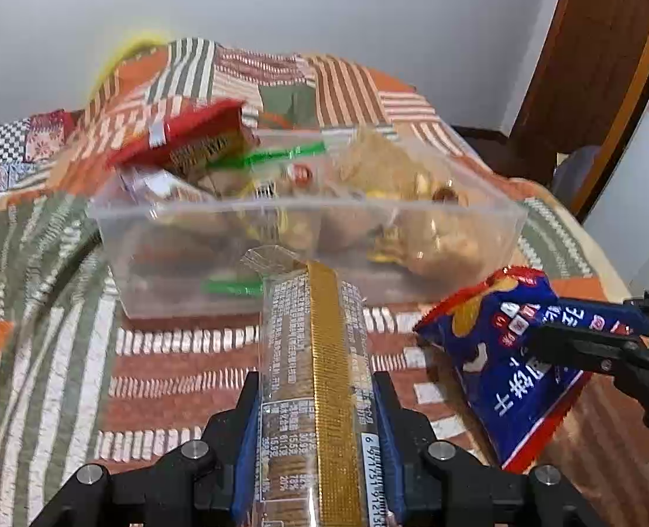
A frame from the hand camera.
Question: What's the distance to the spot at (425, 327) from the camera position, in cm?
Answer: 20

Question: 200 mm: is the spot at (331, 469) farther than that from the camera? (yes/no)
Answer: no

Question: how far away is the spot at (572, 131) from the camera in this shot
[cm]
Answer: 162

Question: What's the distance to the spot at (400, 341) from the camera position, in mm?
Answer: 211

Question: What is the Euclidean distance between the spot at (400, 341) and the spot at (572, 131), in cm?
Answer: 214

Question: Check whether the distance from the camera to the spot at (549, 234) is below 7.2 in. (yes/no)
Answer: no

